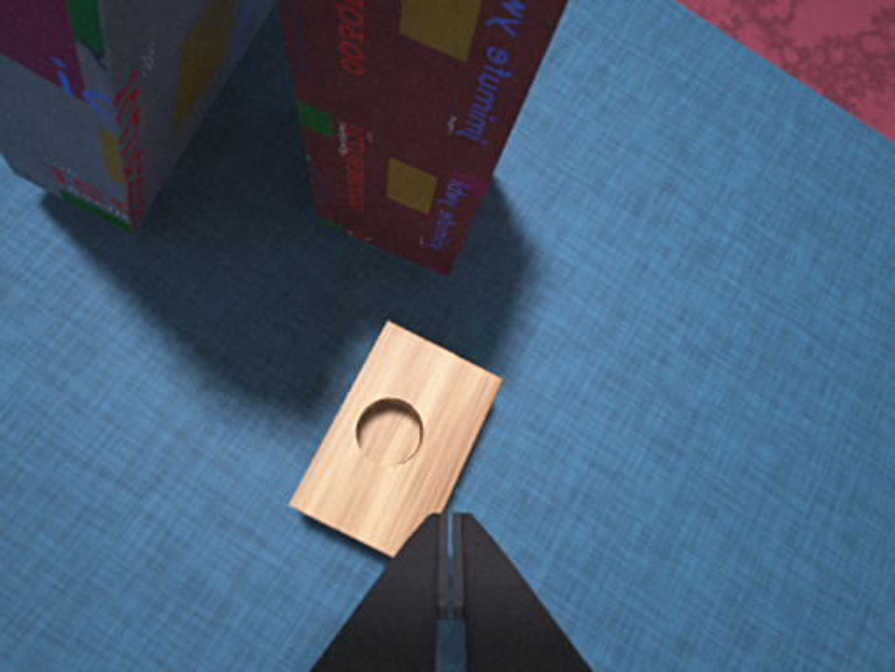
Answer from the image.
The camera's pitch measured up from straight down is 16°.
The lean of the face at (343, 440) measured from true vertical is 90°.
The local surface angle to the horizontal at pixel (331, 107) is 90°.
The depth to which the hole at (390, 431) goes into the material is 1.3 cm.
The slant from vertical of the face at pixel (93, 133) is 0°.
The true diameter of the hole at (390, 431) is 2.2 cm.
